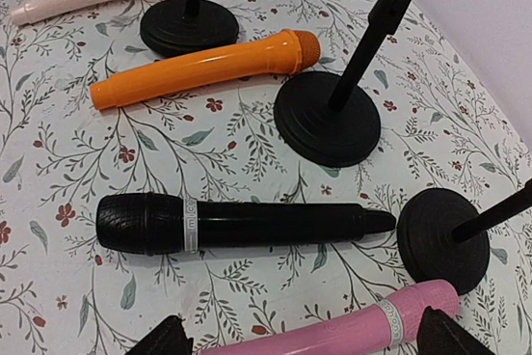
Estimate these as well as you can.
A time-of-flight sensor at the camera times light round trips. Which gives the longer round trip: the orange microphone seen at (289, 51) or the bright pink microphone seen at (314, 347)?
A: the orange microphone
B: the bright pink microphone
A

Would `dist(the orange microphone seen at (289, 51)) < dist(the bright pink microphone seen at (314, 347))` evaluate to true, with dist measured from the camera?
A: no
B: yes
A

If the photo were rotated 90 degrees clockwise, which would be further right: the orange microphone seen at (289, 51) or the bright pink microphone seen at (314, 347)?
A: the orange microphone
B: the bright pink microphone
A

